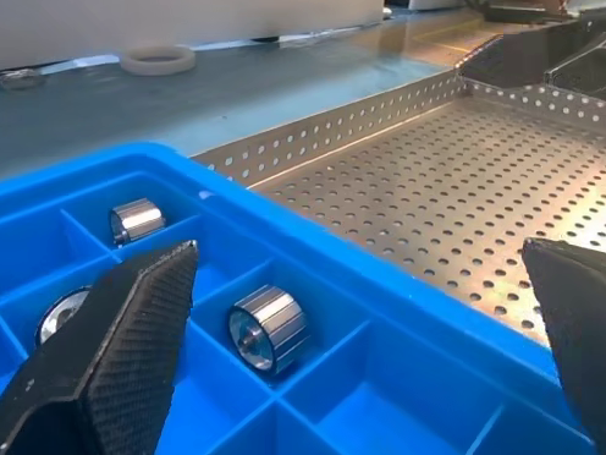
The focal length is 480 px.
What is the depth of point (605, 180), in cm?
39.0
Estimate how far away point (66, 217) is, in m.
0.248
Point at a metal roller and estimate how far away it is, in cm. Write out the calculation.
Pixel: (268, 323)
Edge pixels: (246, 296), (291, 363)
Span in pixels = √((291 - 246)² + (363 - 296)²) = 81 px
Physical span ≈ 3.4 cm
Distance = focal length · physical span / span in pixels = 480 · 3.4 / 81 = 20.1 cm
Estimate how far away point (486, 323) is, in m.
0.169
